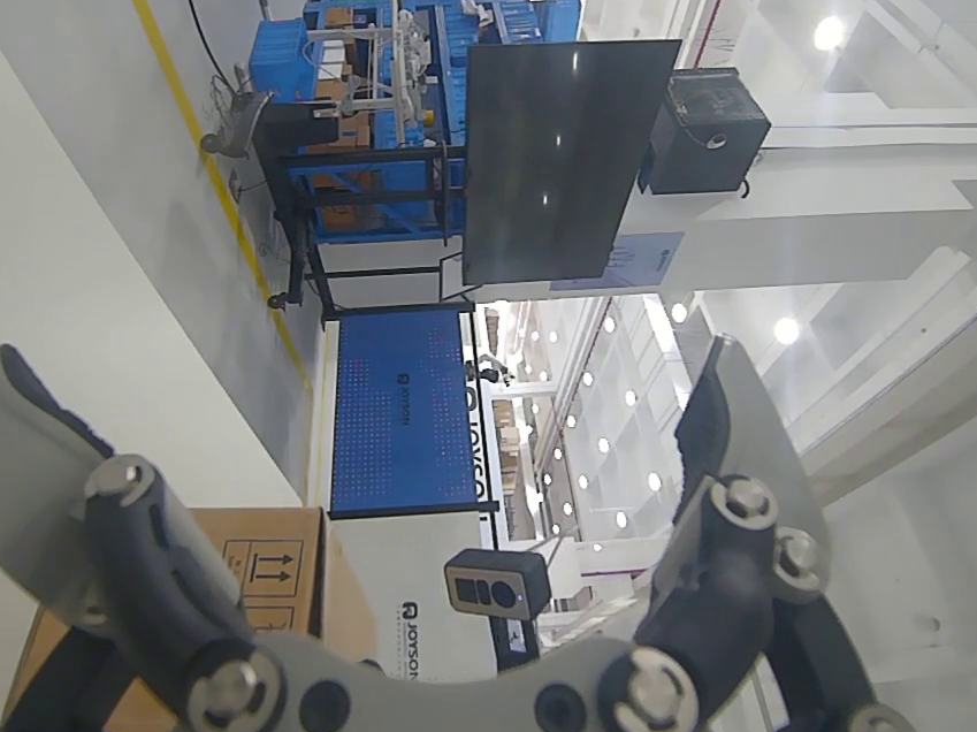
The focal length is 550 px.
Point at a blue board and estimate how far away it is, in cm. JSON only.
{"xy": [404, 452], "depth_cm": 345.2}
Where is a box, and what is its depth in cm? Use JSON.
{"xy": [312, 592], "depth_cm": 29.9}
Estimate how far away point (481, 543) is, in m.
3.155
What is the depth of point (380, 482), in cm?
334.4
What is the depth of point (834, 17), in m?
4.071
